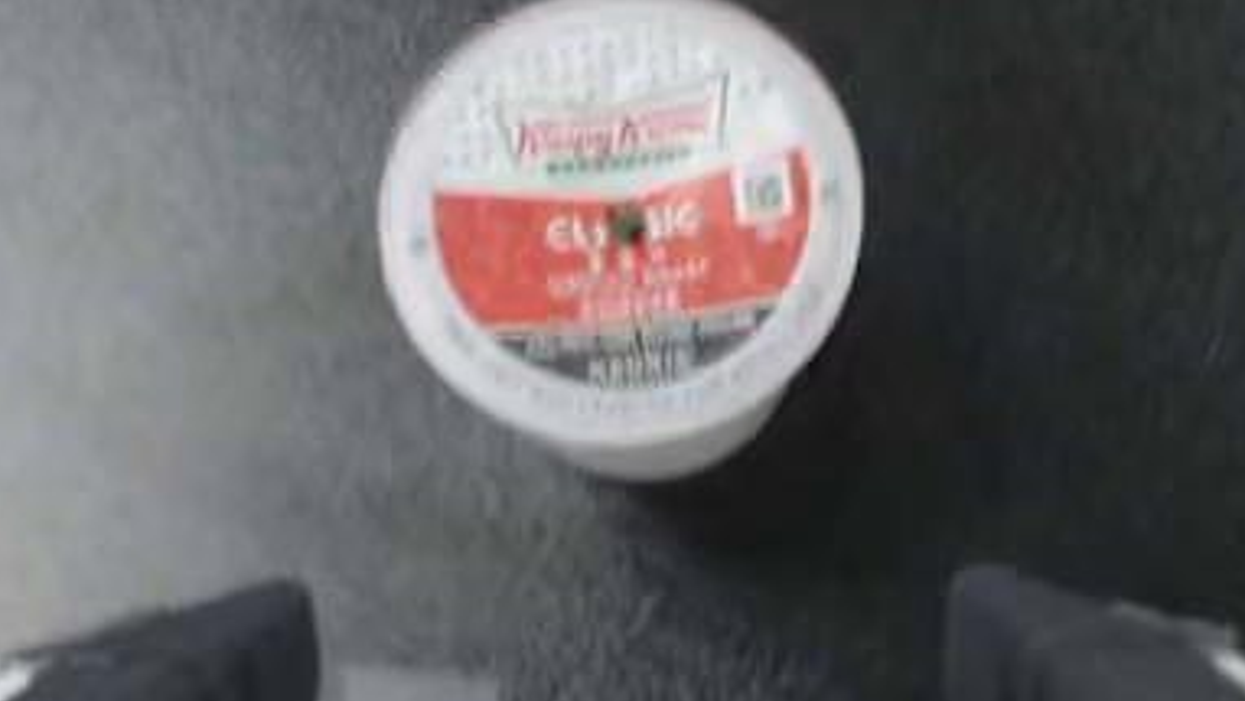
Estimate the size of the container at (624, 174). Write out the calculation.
Actual span: about 5.5 cm
Opposite edges: (431, 82), (815, 352)
Apparent span = sqrt((815 - 431)^2 + (352 - 82)^2) = 469 px
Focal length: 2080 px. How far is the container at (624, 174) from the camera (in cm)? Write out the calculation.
Distance = focal length * actual span / apparent span = 2080 * 5.5 / 469 = 24.4 cm
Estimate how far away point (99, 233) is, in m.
0.259
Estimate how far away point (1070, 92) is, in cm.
25.2
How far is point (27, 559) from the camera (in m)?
0.253
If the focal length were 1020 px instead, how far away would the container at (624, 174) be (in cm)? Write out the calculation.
Distance = focal length * actual span / apparent span = 1020 * 5.5 / 469 = 12.0 cm
